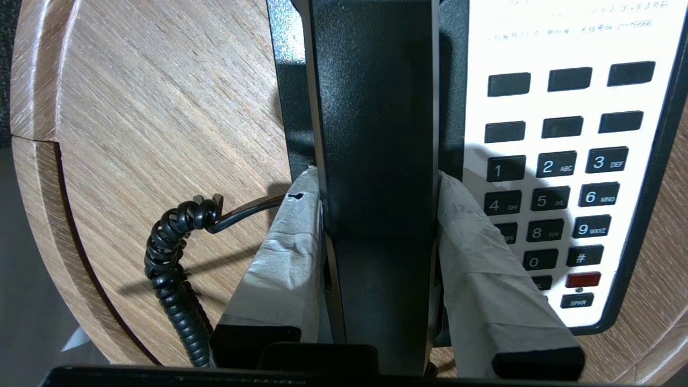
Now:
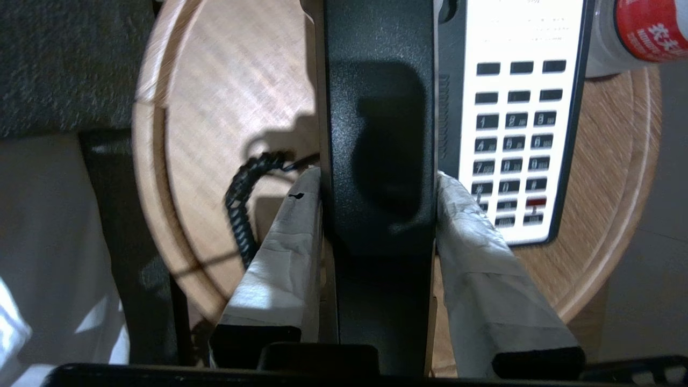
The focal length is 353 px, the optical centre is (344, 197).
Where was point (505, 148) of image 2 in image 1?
[535, 205]
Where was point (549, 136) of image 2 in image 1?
[612, 187]
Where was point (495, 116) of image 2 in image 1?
[520, 159]
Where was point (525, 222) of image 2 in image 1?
[565, 306]
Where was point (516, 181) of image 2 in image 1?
[551, 252]
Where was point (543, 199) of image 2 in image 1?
[594, 275]
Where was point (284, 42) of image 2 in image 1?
[203, 47]
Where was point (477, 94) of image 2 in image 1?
[489, 127]
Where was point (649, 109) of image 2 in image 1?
out of view
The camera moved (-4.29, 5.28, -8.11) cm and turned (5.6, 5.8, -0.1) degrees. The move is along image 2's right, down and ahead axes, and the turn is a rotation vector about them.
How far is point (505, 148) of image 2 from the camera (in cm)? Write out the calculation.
Match in image 1: (535, 205)
Lens distortion: small
Without the rotation = (535, 205) rotated by (-5.6, -5.8, 0.1) degrees = (492, 239)
Parallax in y = 239 - 148 = 91 px
Pixels from centre = 239 - 197 = 42 px
Depth = (focal length * move down - pixels from centre * move ahead) / parallax = (353 * 5.28 - 42 * (-8.11)) / 91 = (1863.84 - (-340.62)) / 91 = 2204.46 / 91 = 24.2 cm
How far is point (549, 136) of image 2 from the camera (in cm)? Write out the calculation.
Match in image 1: (612, 187)
Lens distortion: small
Without the rotation = (612, 187) rotated by (-5.6, -5.8, 0.1) degrees = (560, 221)
Parallax in y = 221 - 136 = 85 px
Pixels from centre = 221 - 197 = 24 px
Depth = (focal length * move down - pixels from centre * move ahead) / parallax = (353 * 5.28 - 24 * (-8.11)) / 85 = (1863.84 - (-194.64)) / 85 = 2058.48 / 85 = 24.2 cm
